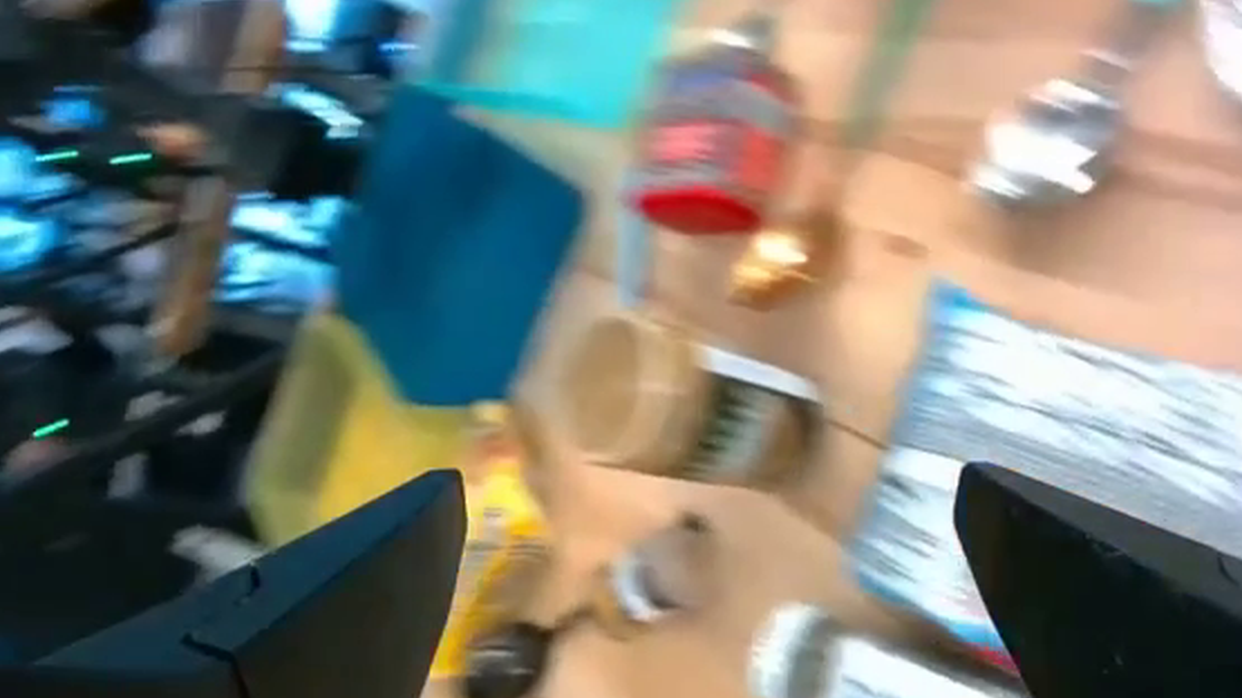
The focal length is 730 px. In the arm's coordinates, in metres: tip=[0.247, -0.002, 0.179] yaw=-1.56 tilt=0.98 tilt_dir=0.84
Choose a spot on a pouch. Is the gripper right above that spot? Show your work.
Pouch: pixel (1111, 468)
Spot straight below the gripper: (1131, 533)
Error right in the image ≈ 0.010 m (measured in the arm's xy plane; from this camera angle, the point appears left of the landing spot)
Error up in the image ≈ 0.017 m
Image right, in the arm's axes = (cos(yaw), sin(yaw)) = (cos(-1.56), sin(-1.56)) = (0.011, -1.000)
Image up, in the arm's axes = (-sin(yaw), cos(yaw)) = (1.000, 0.011)
Move = error right × image right + error up × image up = 0.010 × (0.011, -1.000) + 0.017 × (1.000, 0.011) = (0.017, -0.010) m
Target = tip + move = (0.247, -0.002) + (0.017, -0.010) = (0.264, -0.012) m
Distance to move = √(0.017² + (-0.010)²) = 0.01972 m
Lined up (within 0.02 m)? 0.01972 < 0.02, so yes
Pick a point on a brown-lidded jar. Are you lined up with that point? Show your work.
Brown-lidded jar: pixel (674, 410)
Spot straight below the gripper: (1131, 533)
Error right in the image ≈ -0.105 m
Error up in the image ≈ 0.042 m
Image right, in the arm's axes = (cos(yaw), sin(yaw)) = (cos(-1.56), sin(-1.56)) = (0.011, -1.000)
Image up, in the arm's axes = (-sin(yaw), cos(yaw)) = (1.000, 0.011)
Move = error right × image right + error up × image up = -0.105 × (0.011, -1.000) + 0.042 × (1.000, 0.011) = (0.041, 0.105) m
Target = tip + move = (0.247, -0.002) + (0.041, 0.105) = (0.288, 0.103) m
Distance to move = √(0.041² + 0.105²) = 0.113 m
Lined up (within 0.02 m)? 0.113 ≥ 0.02, so no
